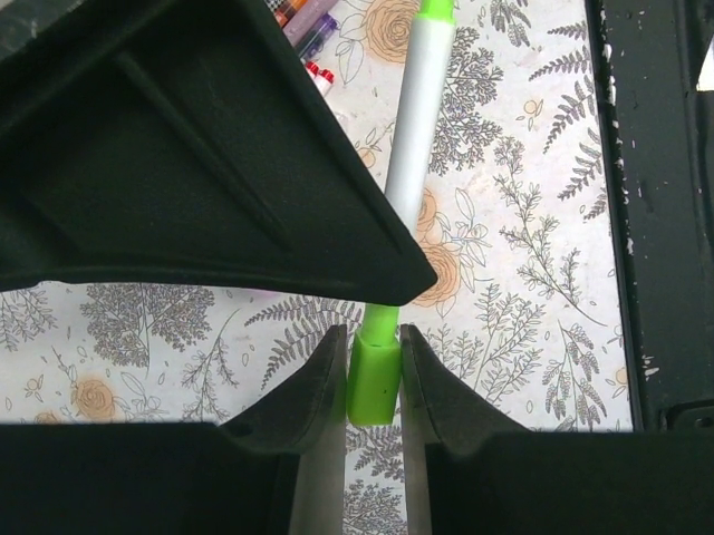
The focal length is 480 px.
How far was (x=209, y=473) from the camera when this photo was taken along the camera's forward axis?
0.110 ft

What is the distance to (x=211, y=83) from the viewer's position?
9.1 centimetres

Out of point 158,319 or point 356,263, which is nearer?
point 356,263

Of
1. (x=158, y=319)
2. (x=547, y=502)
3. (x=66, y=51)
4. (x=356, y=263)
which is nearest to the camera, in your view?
(x=547, y=502)

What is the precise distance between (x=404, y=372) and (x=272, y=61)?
72 millimetres

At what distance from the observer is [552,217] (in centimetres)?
28.2

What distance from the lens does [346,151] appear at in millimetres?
98

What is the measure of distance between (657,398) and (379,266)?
26.2cm

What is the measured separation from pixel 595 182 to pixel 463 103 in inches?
3.60

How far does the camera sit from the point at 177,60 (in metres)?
0.088

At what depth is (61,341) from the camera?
1.077 ft

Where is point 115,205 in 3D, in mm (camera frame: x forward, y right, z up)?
(96, -47, 12)

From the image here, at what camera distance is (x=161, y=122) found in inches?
3.63

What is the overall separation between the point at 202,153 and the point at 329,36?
22.9 cm

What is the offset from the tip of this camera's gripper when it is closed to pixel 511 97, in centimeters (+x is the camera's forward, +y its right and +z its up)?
(12.9, 8.5, 12.1)

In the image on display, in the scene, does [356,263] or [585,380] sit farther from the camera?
[585,380]

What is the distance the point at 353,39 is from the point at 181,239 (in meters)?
0.227

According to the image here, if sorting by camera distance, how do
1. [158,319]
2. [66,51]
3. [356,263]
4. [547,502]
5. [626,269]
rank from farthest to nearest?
[158,319] > [626,269] > [356,263] > [66,51] > [547,502]

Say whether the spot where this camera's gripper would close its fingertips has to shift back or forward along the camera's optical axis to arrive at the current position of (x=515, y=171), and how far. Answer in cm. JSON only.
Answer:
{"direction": "forward", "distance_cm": 13.3}

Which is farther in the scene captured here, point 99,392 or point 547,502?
point 99,392

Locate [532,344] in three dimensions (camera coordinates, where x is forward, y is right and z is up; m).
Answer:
(0.292, 0.109, -0.048)

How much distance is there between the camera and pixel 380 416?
5.00 inches

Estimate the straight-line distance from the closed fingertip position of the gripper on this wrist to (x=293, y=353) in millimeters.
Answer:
171

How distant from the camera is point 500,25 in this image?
274mm

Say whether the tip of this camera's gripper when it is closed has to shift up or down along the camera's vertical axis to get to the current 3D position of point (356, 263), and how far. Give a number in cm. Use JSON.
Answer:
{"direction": "up", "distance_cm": 2.1}

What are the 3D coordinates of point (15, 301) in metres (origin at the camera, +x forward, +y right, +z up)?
(0.329, -0.227, -0.023)

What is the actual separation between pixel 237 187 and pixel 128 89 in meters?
0.025
